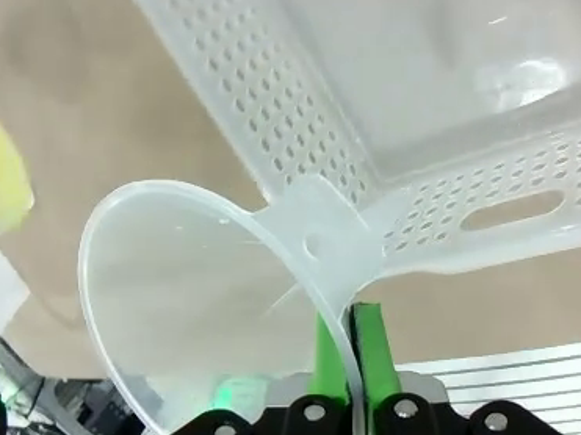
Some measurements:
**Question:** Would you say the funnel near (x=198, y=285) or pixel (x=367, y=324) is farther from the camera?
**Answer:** the funnel near (x=198, y=285)

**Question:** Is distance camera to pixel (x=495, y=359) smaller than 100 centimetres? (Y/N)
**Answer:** Y

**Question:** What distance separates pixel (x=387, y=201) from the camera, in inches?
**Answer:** 13.1 inches

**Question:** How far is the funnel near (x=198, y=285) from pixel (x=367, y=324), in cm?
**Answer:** 7.0 centimetres

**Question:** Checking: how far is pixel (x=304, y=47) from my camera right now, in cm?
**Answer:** 31.4 centimetres

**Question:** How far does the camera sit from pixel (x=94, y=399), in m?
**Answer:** 1.956 metres

